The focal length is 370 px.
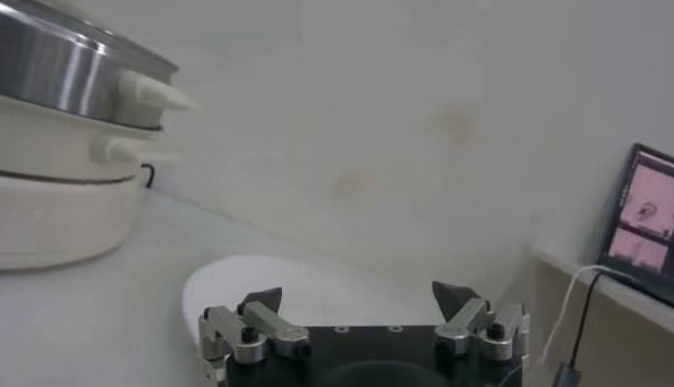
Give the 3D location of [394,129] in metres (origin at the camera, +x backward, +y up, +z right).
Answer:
(-0.719, 0.122, 0.111)

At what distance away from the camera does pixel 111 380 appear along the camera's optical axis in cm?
25.3

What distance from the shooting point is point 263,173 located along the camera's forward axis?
0.722m

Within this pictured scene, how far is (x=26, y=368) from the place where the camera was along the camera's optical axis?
9.50 inches

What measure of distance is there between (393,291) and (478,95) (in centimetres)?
40.4

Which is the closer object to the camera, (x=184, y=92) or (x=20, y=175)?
(x=20, y=175)

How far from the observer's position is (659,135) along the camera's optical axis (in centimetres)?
72.5

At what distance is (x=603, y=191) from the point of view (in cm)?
73.2

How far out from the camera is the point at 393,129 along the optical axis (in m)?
0.719

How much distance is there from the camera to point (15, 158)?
0.959 feet

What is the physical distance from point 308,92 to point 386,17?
0.659 feet

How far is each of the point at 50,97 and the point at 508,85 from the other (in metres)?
0.707

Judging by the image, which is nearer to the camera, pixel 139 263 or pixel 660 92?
pixel 139 263

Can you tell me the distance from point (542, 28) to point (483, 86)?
155 mm

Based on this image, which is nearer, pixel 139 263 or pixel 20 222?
pixel 20 222

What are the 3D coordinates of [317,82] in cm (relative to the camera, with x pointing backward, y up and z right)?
(-71.3, 21.0, -3.6)

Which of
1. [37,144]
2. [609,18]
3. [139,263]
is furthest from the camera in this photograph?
[609,18]

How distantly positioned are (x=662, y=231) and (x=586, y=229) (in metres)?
0.134

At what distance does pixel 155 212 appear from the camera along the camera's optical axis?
610 mm

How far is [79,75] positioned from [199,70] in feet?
1.422

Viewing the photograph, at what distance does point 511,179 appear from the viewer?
72.8cm

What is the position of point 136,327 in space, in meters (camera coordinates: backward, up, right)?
(-0.316, -0.115, -0.172)

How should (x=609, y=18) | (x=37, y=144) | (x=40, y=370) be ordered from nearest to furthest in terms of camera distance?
1. (x=40, y=370)
2. (x=37, y=144)
3. (x=609, y=18)
